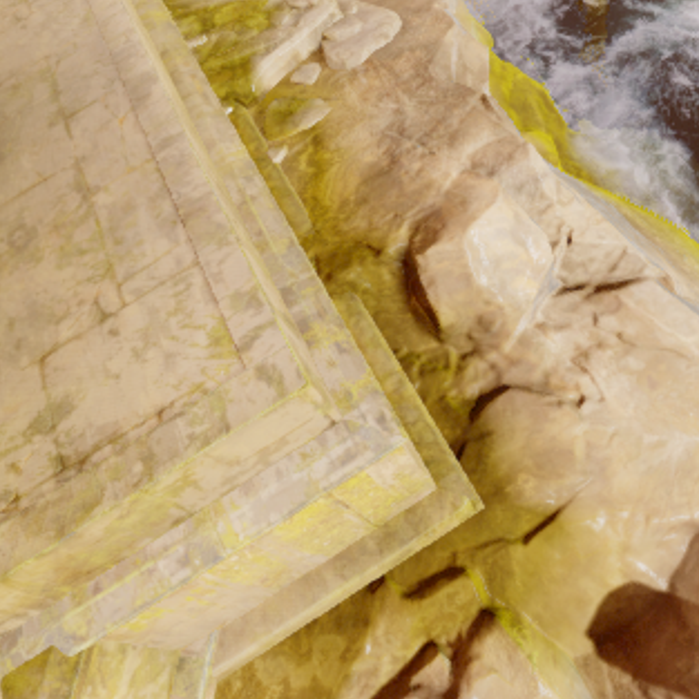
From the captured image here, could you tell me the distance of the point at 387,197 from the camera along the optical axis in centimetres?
472

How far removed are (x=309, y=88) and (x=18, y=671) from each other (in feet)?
14.0

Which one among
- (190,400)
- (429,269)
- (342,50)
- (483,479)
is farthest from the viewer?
(342,50)

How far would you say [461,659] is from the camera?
374cm

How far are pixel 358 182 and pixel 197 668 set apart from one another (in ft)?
9.91

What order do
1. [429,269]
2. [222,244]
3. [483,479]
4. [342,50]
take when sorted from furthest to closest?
[342,50], [429,269], [483,479], [222,244]

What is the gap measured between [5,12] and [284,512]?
402 centimetres

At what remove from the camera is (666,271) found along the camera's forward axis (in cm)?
444

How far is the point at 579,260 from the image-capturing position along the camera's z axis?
448cm

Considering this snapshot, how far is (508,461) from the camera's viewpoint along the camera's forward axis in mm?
3976

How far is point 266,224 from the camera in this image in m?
3.72

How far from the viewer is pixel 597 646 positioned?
3.78 meters

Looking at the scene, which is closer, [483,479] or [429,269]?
[483,479]

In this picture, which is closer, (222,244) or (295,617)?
(222,244)

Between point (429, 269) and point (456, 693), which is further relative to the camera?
point (429, 269)

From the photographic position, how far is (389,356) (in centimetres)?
426

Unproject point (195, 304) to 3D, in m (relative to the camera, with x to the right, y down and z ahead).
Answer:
(-0.66, -0.22, 3.12)

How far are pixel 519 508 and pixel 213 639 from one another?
1.67 m

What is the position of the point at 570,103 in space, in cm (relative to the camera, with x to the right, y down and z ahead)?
(248, -276, 753)

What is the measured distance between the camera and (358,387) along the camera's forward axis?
10.4ft

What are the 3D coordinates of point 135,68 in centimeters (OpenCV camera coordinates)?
(-124, -164, 397)

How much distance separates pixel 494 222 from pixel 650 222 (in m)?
1.75

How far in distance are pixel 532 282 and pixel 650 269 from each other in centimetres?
79
